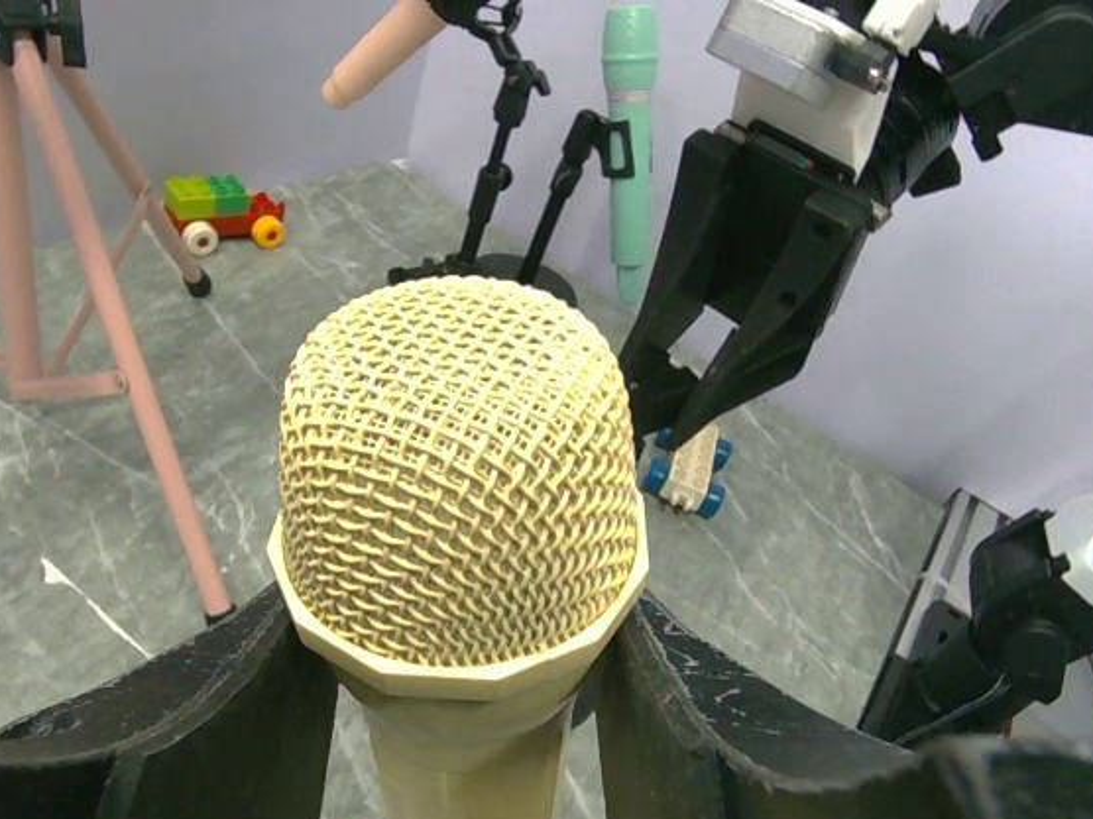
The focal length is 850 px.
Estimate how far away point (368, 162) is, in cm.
95.2
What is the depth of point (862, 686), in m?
0.59
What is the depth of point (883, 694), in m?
0.59
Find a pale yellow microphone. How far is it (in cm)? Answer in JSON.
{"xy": [459, 535], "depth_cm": 9.1}
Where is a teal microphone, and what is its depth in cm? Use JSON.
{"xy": [639, 73], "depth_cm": 66.2}
